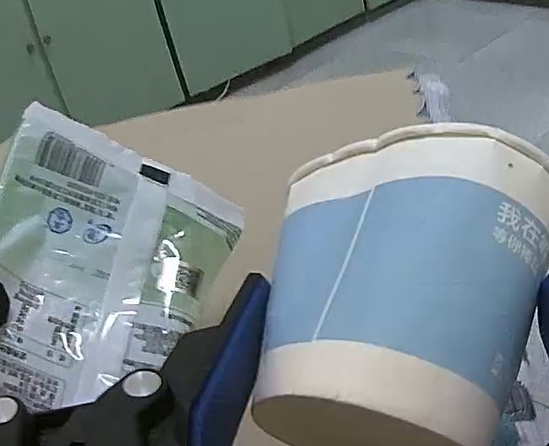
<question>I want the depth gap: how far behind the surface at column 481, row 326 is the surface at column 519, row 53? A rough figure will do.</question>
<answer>1.5 m</answer>
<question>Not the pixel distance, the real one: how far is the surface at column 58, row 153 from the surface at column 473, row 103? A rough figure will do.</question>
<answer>1.4 m</answer>
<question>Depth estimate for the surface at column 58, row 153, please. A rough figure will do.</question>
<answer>0.2 m</answer>
